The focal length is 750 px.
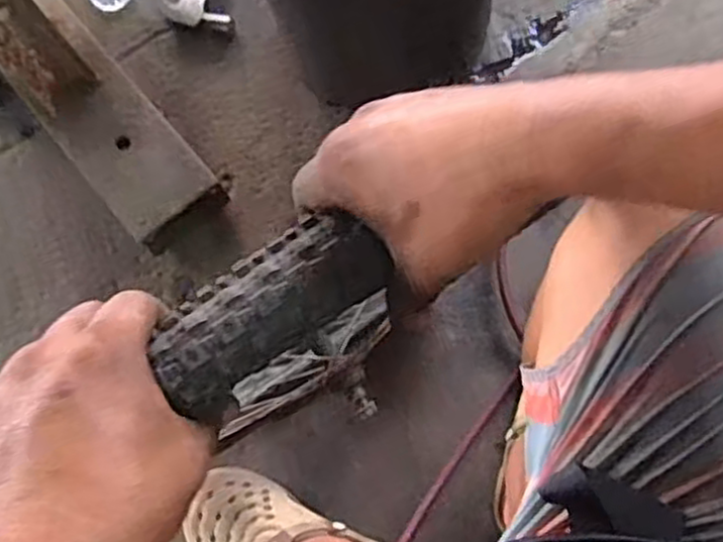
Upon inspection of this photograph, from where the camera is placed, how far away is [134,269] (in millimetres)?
1058

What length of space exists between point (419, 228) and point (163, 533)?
0.551 ft

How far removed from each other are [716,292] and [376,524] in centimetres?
61.2

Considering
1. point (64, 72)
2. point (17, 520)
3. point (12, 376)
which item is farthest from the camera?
point (64, 72)

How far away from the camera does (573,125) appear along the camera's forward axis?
28.8cm

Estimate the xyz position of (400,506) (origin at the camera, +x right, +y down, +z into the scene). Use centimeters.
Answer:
(5.5, 30.3, 95.8)

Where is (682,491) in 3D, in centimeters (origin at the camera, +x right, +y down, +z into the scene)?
(22.2, 15.2, 48.6)

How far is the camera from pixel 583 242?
0.565 meters

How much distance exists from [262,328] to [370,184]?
0.282 ft

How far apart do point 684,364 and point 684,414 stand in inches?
1.35

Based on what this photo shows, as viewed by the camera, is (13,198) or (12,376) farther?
(13,198)

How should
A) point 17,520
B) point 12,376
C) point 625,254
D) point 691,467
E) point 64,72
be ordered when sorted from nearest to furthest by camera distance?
1. point 17,520
2. point 12,376
3. point 691,467
4. point 625,254
5. point 64,72

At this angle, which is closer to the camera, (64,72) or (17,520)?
(17,520)

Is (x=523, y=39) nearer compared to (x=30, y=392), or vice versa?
(x=30, y=392)

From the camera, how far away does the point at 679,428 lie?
0.486 meters

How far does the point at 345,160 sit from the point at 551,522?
1.028 ft

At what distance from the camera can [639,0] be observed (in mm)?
1067

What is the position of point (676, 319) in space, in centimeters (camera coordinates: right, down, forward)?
(21.5, 3.3, 48.3)

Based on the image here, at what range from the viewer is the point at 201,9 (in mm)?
1121

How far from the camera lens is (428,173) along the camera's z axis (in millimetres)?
322

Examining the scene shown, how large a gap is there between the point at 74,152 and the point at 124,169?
74 mm

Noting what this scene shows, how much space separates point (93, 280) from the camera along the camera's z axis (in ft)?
3.475

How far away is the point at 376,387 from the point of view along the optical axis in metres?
0.970
